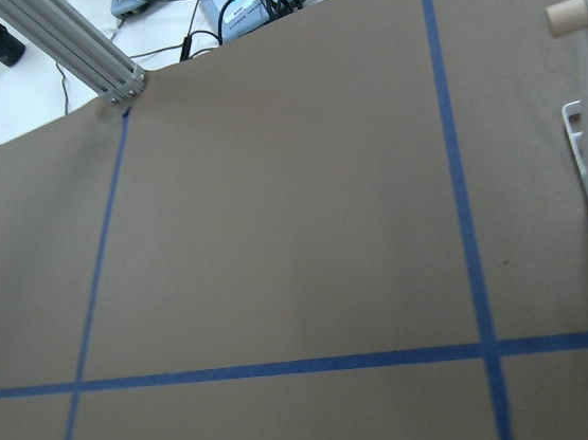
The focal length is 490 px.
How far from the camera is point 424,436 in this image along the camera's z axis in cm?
32.2

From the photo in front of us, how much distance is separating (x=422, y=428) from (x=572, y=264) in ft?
0.47

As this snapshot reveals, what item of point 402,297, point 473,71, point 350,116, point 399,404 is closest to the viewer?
point 399,404

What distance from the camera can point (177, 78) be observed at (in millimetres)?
622

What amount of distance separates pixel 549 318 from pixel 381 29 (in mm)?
315

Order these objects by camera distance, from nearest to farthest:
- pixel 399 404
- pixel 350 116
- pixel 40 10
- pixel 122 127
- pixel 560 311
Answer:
pixel 560 311
pixel 399 404
pixel 350 116
pixel 40 10
pixel 122 127

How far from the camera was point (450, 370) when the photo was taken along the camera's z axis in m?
0.33

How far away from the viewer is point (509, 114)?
1.259 ft

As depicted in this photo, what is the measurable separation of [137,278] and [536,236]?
1.230ft

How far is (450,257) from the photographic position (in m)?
0.36

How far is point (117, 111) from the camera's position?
2.164ft

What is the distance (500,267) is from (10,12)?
21.88 inches

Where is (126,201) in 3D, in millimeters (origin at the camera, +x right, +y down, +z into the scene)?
(-197, -22, 572)

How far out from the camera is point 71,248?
588 millimetres

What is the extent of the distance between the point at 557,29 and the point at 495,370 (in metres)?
0.21

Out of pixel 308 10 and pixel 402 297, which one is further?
pixel 308 10

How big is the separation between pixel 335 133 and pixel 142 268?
0.801ft

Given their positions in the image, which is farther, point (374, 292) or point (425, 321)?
point (374, 292)

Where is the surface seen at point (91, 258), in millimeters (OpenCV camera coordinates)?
(-234, 45, 561)

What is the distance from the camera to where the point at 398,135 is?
1.397 ft

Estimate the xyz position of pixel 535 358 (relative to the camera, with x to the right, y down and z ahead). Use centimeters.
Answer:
(15.0, 8.6, 31.0)

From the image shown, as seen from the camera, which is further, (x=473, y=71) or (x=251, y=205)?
(x=251, y=205)

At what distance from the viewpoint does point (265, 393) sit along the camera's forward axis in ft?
1.27
